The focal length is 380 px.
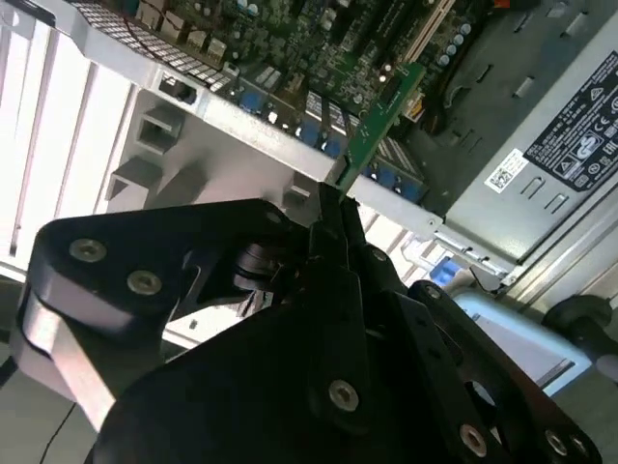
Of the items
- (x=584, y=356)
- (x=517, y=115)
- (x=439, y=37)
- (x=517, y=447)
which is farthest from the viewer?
(x=584, y=356)

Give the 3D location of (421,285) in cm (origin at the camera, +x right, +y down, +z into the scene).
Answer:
(3.7, 1.8, 12.5)

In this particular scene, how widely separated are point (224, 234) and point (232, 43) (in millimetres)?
281

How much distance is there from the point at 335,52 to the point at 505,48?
0.133 m

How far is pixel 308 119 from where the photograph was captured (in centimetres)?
25.6

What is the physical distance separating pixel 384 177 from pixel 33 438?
172.4cm

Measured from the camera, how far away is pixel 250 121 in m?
0.211

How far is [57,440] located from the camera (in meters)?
1.425

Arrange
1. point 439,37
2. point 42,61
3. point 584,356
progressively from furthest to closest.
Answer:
point 584,356, point 42,61, point 439,37

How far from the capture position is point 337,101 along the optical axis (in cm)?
35.0

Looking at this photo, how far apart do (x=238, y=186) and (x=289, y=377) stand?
1.153ft

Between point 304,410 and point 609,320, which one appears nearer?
point 304,410

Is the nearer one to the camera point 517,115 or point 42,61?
point 517,115

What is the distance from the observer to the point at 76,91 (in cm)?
37.0

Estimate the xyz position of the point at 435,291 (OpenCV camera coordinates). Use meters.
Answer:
(0.042, 0.020, 0.125)

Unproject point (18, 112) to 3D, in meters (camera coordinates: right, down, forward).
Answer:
(-0.292, -0.118, 0.382)

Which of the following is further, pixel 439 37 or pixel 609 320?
pixel 609 320

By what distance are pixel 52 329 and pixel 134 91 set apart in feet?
1.164

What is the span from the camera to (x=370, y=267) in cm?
12.7

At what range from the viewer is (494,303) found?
0.449 meters

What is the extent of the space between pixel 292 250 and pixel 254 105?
147mm

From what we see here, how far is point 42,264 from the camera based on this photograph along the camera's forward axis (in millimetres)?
69

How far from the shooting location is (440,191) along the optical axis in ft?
0.844
